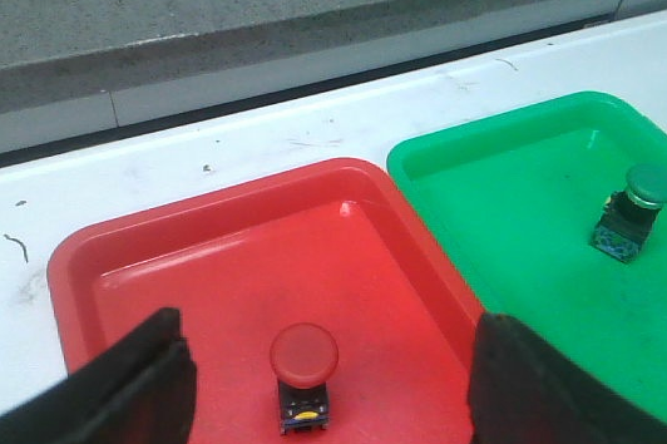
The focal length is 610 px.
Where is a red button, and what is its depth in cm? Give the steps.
Position in the image: (305, 354)
Opposite edges: (274, 371), (334, 340)
Span in pixels = √((334 - 274)² + (371 - 340)²) = 68 px
Actual span ≈ 3.7 cm
Distance from the camera = focal length × actual span / span in pixels = 610 × 3.7 / 68 = 33.2 cm
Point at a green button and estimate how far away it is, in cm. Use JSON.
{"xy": [653, 183], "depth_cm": 49.0}
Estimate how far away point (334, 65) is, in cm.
61.0
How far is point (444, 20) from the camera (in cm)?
61.4
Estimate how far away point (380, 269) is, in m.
0.474
